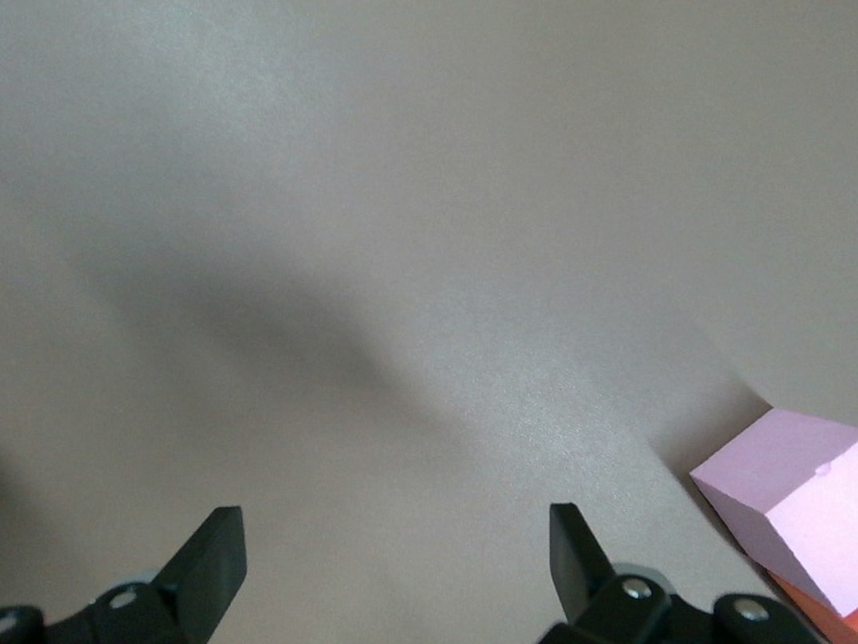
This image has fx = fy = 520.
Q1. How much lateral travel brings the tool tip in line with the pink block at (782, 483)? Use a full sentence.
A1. The arm's lateral step to align the jaws with the pink block at (782, 483) is 0.169m right.

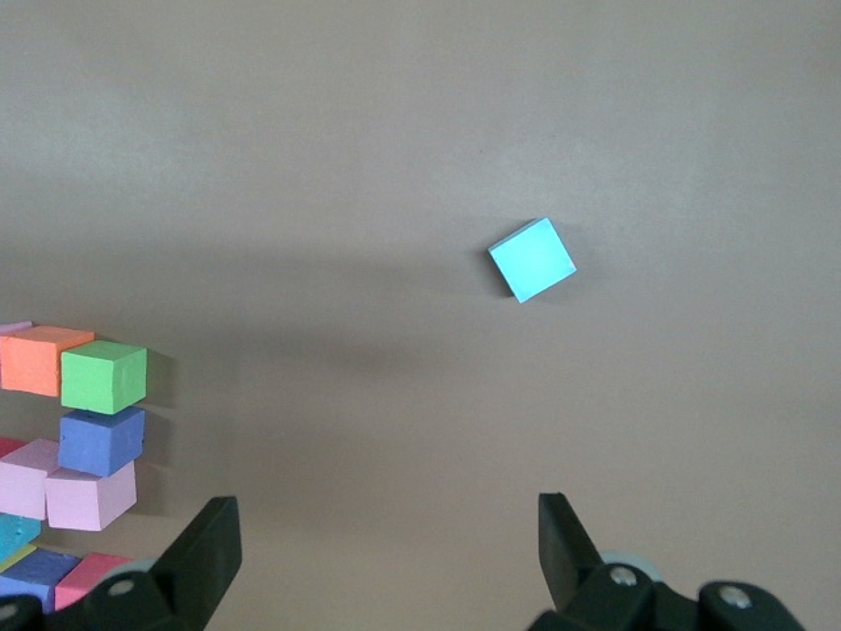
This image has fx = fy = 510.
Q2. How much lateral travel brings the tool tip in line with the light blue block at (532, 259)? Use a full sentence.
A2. The arm's lateral step to align the jaws with the light blue block at (532, 259) is 0.116m right.

